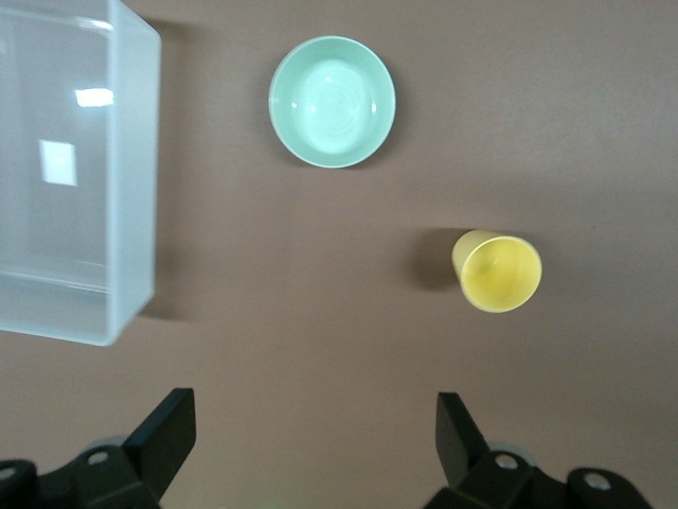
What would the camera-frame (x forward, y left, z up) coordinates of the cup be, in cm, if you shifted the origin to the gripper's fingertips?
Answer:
29.4, -18.5, 4.5
